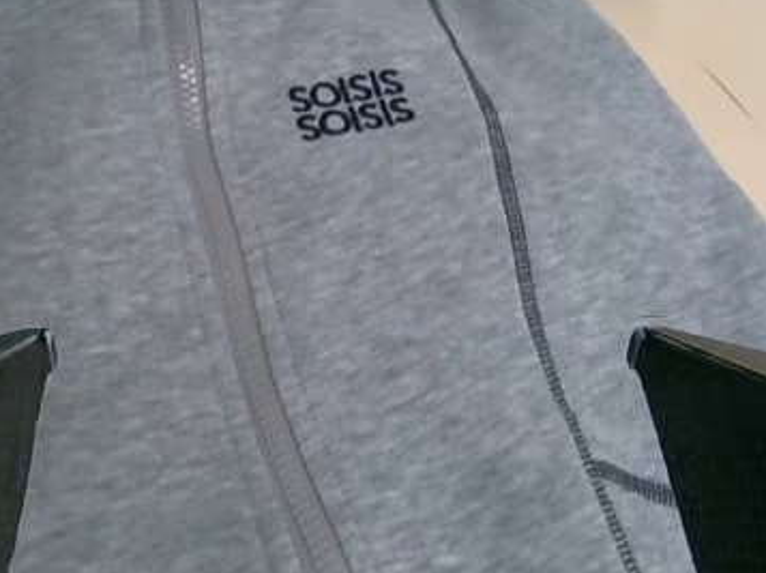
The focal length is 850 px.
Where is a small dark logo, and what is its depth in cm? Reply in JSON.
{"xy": [355, 106], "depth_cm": 28.7}
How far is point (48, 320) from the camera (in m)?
0.230
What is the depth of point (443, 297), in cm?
24.7
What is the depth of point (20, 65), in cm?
27.5
